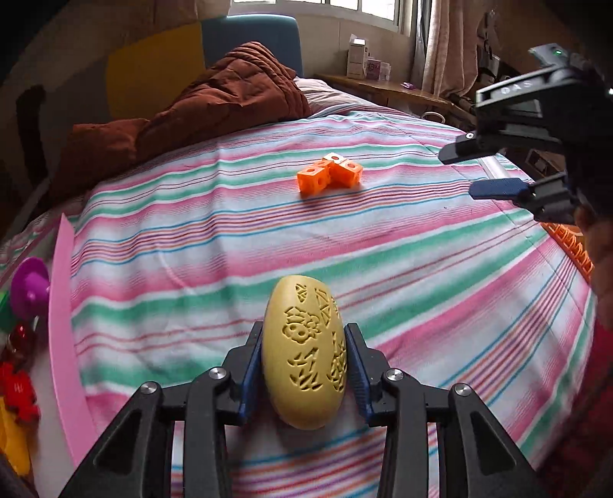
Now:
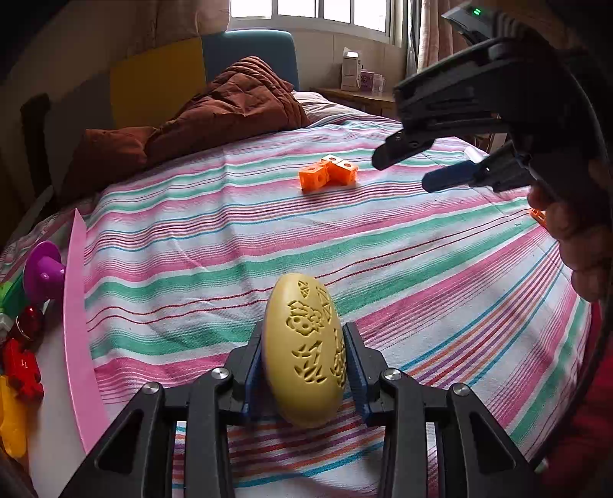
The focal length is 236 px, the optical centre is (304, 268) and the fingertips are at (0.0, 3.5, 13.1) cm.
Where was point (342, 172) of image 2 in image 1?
[345, 174]
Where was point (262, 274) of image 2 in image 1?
[251, 300]
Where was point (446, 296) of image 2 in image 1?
[450, 328]
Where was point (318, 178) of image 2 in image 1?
[319, 180]
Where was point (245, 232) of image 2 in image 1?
[234, 246]
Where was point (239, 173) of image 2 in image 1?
[233, 171]
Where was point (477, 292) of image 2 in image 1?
[482, 322]
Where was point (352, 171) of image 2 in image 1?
[356, 172]
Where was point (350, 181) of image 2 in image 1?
[354, 183]
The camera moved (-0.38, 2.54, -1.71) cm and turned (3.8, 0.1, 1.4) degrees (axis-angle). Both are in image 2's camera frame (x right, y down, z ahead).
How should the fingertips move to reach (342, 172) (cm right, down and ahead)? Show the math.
Same point in image 1: (345, 174)
Lens distortion: small
With the camera's turn undone = (345, 174) rotated by (-3.8, -0.1, -1.4) degrees = (342, 191)
Disparity in y = 191 − 172 = 19 px
Pixels from centre = 191 − 268 = -77 px
Depth = (focal length × move down − pixels from centre × move ahead) / disparity = (236 × 2.54 − (-77) × (-1.71)) / 19 = (599.44 − 131.67) / 19 = 467.77 / 19 = 24.6 cm
Right of the camera ≈ 4.3 cm
Down from the camera ≈ -10.7 cm
From the fingertips = (right, down, depth) − fingertips = (4.3, -10.7, 24.6) − (0.0, 3.5, 13.1) = (4.3, -14.2, 11.5) cm
Would the fingertips close on that exact spot? no
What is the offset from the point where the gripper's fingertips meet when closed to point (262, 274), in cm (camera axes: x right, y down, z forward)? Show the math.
Same point in image 1: (251, 300)
Lens distortion: small
With the camera's turn undone = (251, 300) rotated by (-3.8, -0.1, -1.4) degrees = (251, 317)
Disparity in y = 317 − 274 = 43 px
Pixels from centre = 317 − 268 = 49 px
Depth = (focal length × move down − pixels from centre × move ahead) / disparity = (236 × 2.54 − 49 × (-1.71)) / 43 = (599.44 − (-83.79)) / 43 = 683.23 / 43 = 15.9 cm
Right of the camera = (x − centre x) × depth / focal length = (262 − 304) × 15.9 / 236 = -2.8 cm
Down from the camera = (y − centre y) × depth / focal length = (274 − 268) × 15.9 / 236 = 0.4 cm
From the fingertips = (right, down, depth) − fingertips = (-2.8, 0.4, 15.9) − (0.0, 3.5, 13.1) = (-2.8, -3.1, 2.8) cm
Would the fingertips close on that exact spot? no
